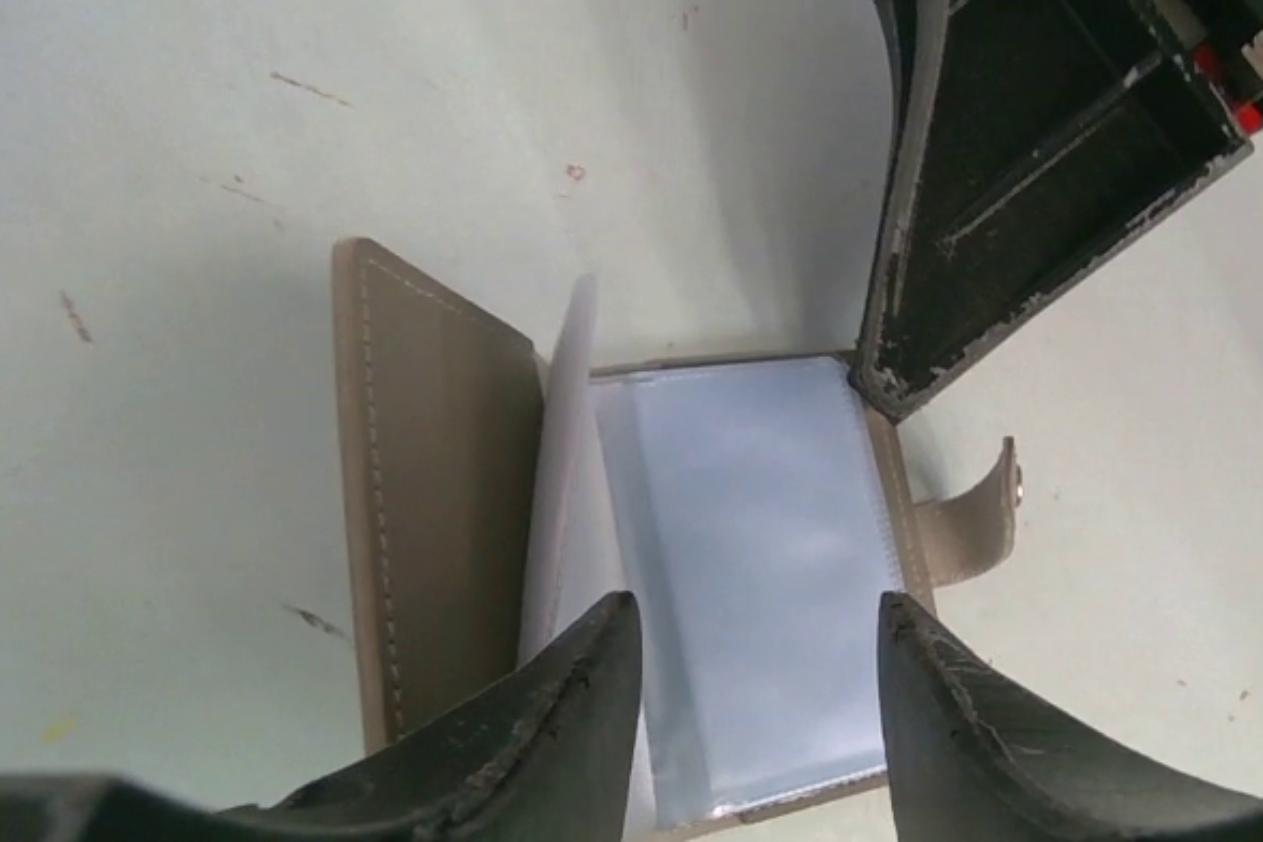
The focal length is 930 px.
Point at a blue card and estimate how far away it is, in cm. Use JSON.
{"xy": [755, 568], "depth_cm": 21.0}
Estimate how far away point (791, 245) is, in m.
0.237
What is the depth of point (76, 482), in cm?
16.4
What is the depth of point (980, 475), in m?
0.247
